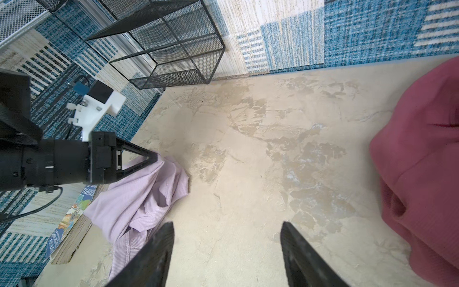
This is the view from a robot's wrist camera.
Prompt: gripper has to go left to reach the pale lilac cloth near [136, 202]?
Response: yes

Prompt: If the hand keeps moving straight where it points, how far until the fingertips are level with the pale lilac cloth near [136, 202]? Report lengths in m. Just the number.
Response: 0.168

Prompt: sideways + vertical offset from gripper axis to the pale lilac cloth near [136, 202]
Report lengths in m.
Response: 0.171 left; 0.150 down

